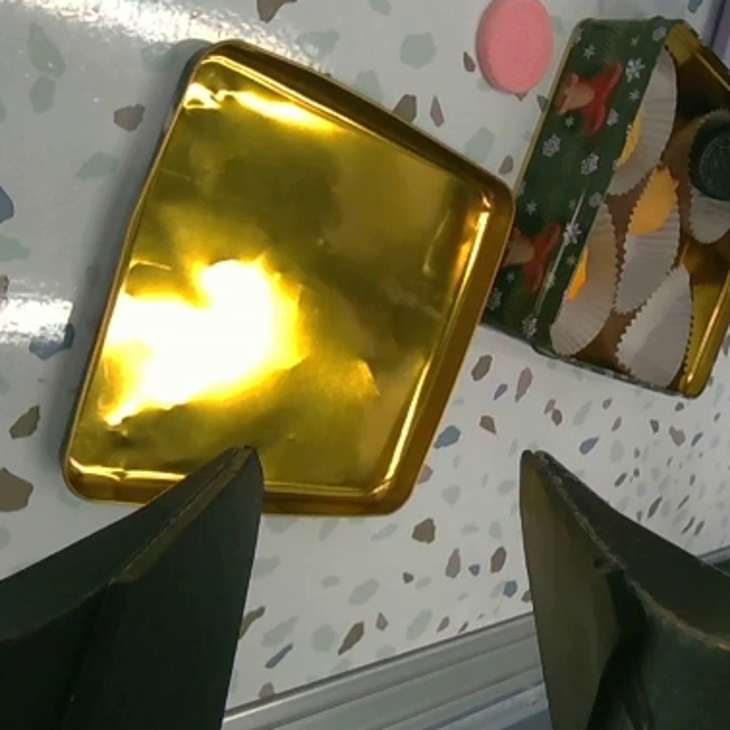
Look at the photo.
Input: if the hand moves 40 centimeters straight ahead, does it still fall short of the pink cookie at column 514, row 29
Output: No.
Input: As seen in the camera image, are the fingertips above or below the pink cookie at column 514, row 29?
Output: Below.
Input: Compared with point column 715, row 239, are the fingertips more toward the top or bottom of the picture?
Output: Bottom.
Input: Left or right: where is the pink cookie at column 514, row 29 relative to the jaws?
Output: Right.
